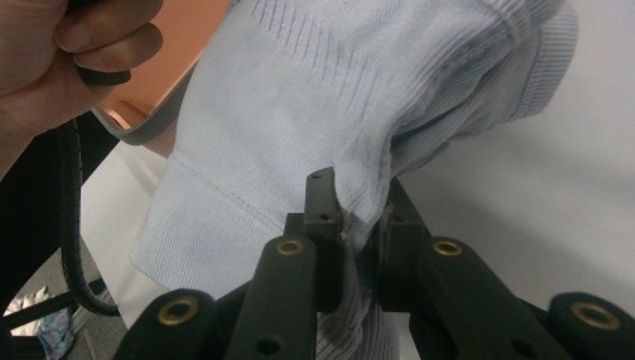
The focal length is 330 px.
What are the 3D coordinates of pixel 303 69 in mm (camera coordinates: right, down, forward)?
(-5, -37, 111)

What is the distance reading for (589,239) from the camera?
0.548 feet

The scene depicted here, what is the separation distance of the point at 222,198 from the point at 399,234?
74 millimetres

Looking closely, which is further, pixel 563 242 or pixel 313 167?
pixel 563 242

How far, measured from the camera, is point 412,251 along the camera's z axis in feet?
0.245

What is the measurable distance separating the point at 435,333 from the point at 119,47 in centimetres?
16.6

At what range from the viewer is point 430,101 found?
8.6 cm

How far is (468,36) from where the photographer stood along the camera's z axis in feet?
0.261

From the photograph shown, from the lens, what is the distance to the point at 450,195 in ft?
0.679

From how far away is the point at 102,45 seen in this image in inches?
5.60

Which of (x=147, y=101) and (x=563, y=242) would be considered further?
(x=147, y=101)

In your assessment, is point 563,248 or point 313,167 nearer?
point 313,167

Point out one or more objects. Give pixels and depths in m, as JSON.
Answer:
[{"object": "garment", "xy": [300, 113], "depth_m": 0.109}]

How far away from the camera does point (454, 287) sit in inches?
2.29

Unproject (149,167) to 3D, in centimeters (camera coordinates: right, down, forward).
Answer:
(-18.5, -1.3, 35.8)

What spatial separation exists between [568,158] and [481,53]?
0.148 m

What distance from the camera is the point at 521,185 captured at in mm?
192
